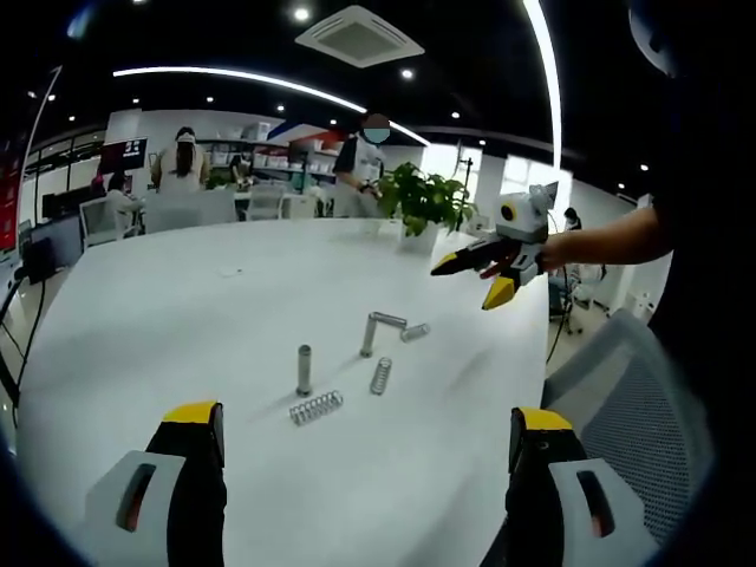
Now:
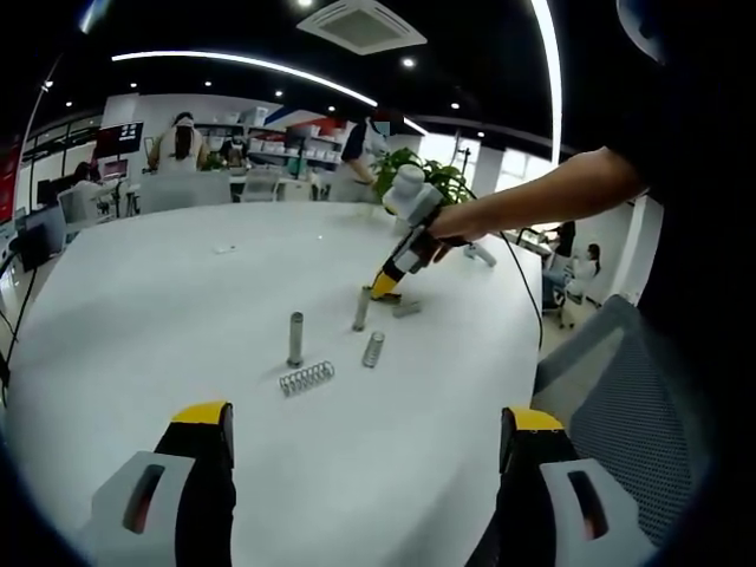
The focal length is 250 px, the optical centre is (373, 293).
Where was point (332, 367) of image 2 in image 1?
[341, 396]
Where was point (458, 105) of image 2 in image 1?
[459, 114]
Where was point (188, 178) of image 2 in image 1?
[193, 196]
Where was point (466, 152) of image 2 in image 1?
[468, 162]
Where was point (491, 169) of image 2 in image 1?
[494, 177]
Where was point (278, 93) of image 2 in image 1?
[279, 108]
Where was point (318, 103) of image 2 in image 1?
[319, 117]
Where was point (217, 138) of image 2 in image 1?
[221, 154]
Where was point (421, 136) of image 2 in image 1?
[422, 147]
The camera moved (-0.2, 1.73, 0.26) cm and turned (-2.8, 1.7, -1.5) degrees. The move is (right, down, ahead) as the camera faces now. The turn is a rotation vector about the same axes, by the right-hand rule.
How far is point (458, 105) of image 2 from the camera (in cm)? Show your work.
Match in image 1: (459, 114)
Lens distortion: too large to triangulate
Estimated depth ~ 354.8 cm
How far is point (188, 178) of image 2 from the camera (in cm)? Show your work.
Match in image 1: (193, 196)
Lens distortion: too large to triangulate
Estimated depth ~ 79.9 cm
